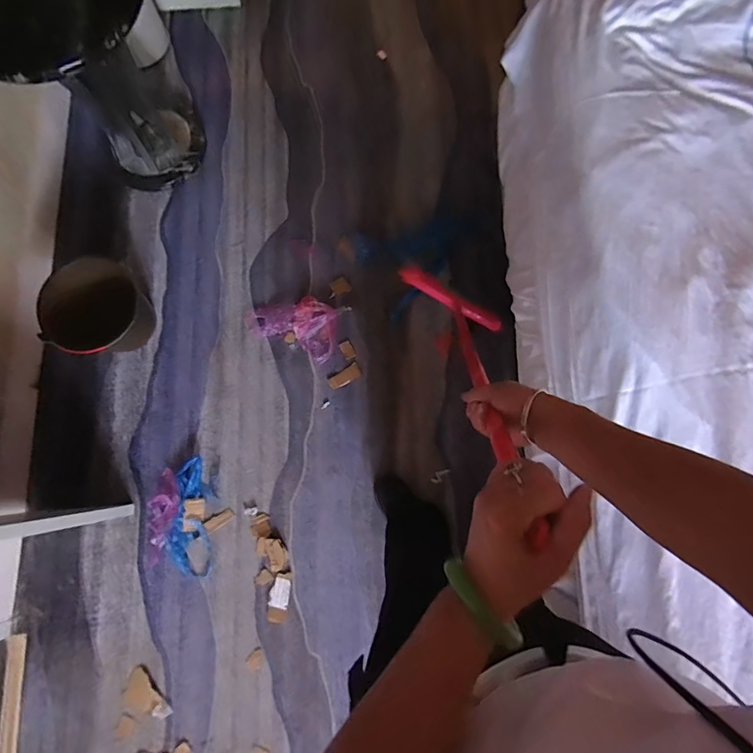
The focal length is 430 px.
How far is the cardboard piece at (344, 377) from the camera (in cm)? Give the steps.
Edges: (330, 387), (359, 366)
Real size ≈ 10.8 cm
Apparent size = √((359 - 330)² + (387 - 366)²) = 36 px
Depth = focal length × real size / apparent size = 430 × 10.8 / 36 = 129.0 cm
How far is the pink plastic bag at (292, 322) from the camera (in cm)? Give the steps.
Edges: (253, 311), (333, 353)
Real size ≈ 27.5 cm
Apparent size = √((333 - 253)² + (353 - 311)²) = 90 px
Depth = focal length × real size / apparent size = 430 × 27.5 / 90 = 131.4 cm
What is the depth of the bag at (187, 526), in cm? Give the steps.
Edges: (192, 457), (187, 573)
Real size ≈ 32.9 cm
Apparent size = √((192 - 187)² + (573 - 457)²) = 116 px
Depth = focal length × real size / apparent size = 430 × 32.9 / 116 = 122.0 cm
